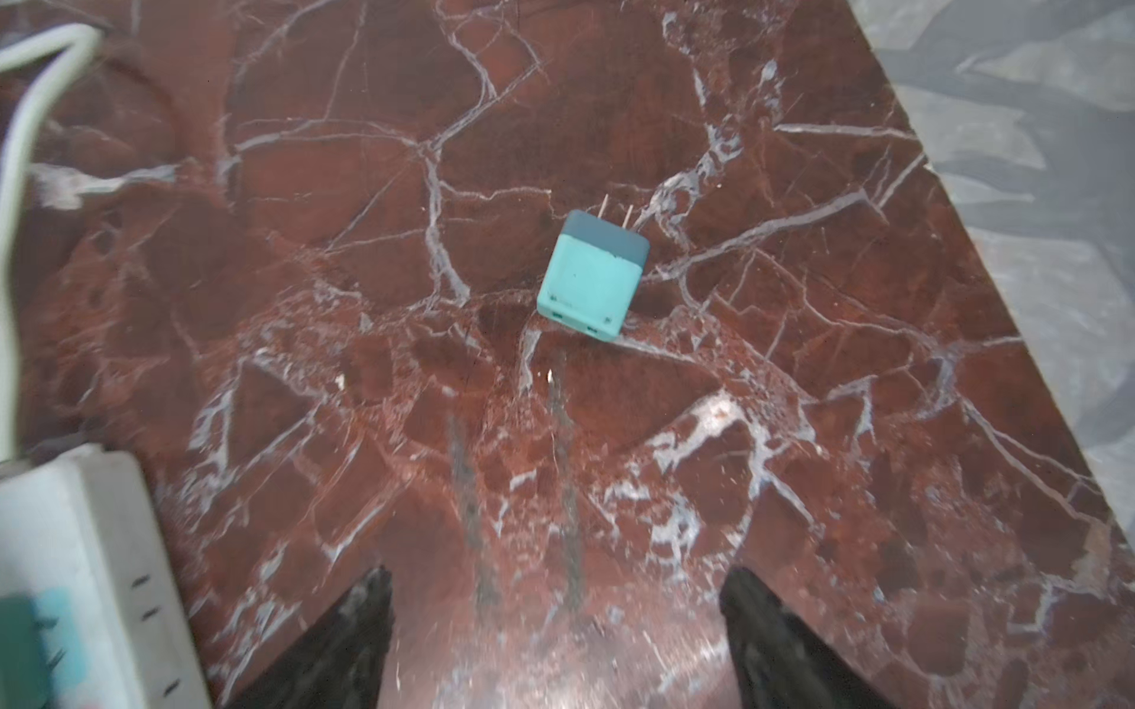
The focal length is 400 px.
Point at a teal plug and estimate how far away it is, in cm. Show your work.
Location: (596, 262)
Edges: (572, 328), (612, 224)
Size in the image = sqrt((612 - 572)**2 + (328 - 224)**2) = 111 px
Real size ~ 4.9 cm
Distance from the camera = focal length * real size / size in the image = 400 * 4.9 / 111 = 17.7 cm
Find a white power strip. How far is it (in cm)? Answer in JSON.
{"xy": [80, 537], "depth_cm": 15.5}
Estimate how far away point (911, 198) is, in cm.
22.6
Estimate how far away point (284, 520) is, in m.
0.188
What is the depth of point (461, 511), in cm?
19.2
